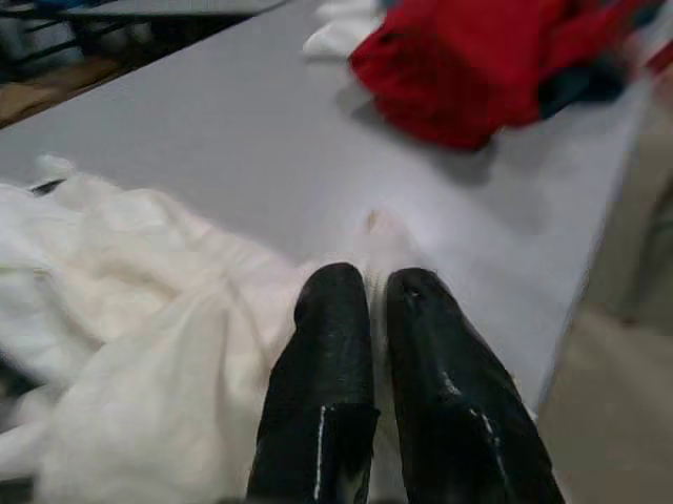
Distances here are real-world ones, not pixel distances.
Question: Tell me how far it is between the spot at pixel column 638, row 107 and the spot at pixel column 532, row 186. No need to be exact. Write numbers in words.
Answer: Fifteen centimetres.

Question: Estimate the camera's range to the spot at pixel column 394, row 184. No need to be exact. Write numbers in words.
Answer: Thirty-five centimetres.

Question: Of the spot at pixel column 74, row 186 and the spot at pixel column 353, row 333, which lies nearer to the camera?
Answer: The spot at pixel column 353, row 333.

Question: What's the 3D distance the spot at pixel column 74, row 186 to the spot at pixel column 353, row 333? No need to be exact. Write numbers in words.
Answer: Thirty-six centimetres.

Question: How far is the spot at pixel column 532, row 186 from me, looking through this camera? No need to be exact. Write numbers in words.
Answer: Thirty-two centimetres.

